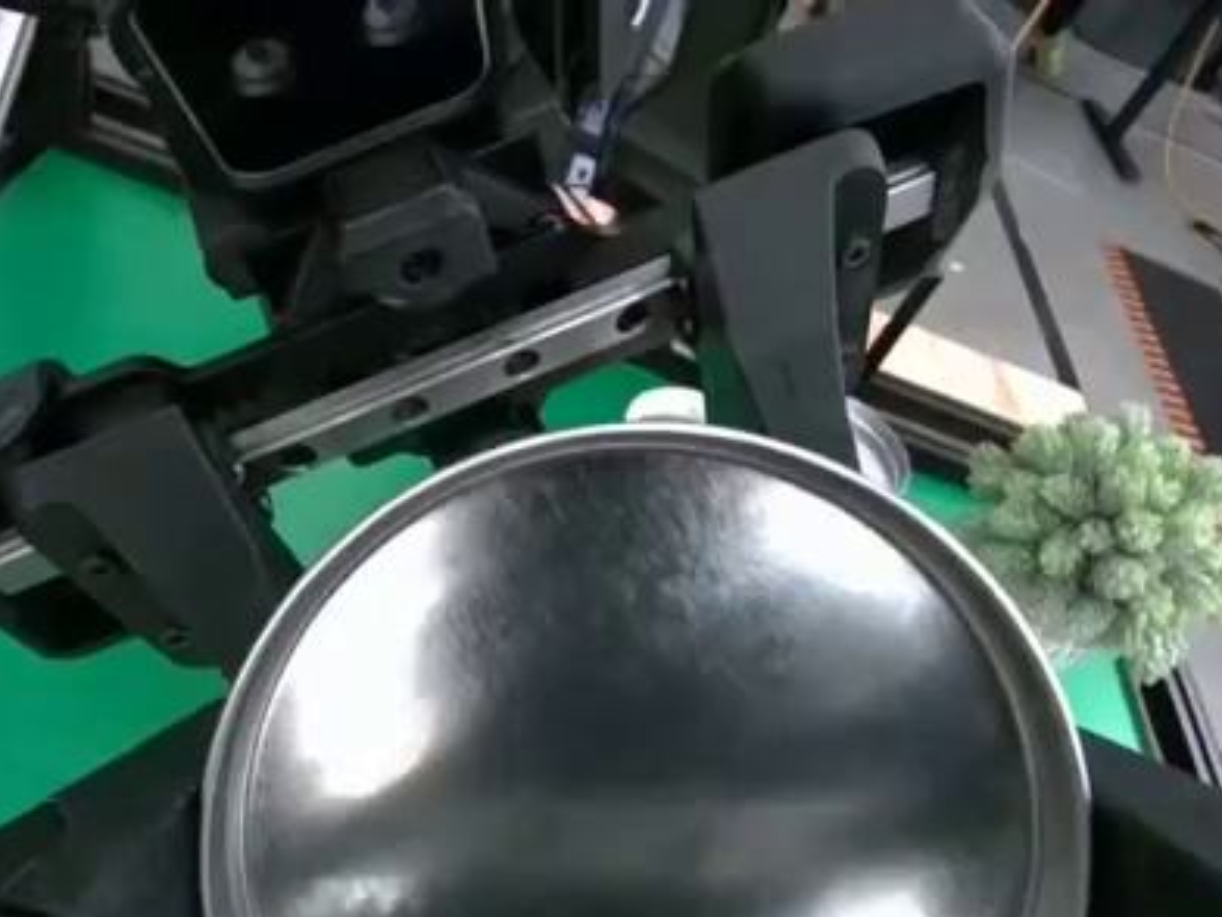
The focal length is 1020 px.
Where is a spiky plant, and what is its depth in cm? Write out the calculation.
Pixel: (1114, 538)
Edge pixels: (1035, 424), (1194, 629)
Span in the image = √((1194 − 1035)² + (629 − 424)²) = 259 px
Actual span ≈ 12.7 cm
Distance = focal length × actual span ÷ span in the image = 1020 × 12.7 ÷ 259 = 50.0 cm
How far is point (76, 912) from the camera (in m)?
0.062
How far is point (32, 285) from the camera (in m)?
0.517
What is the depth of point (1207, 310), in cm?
337.6
